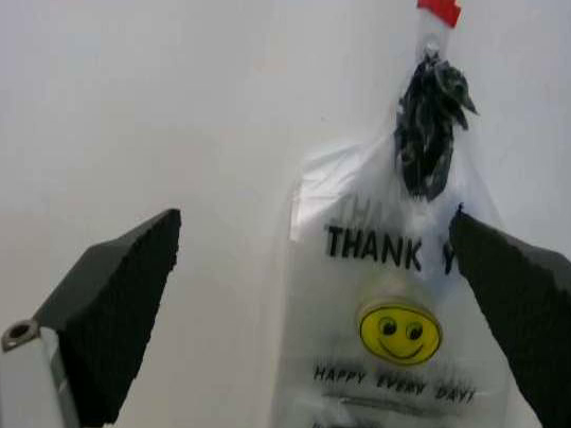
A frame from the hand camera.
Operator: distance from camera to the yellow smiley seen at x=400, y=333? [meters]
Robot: 0.448 m
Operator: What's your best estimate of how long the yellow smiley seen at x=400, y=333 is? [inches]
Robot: 4.2 in
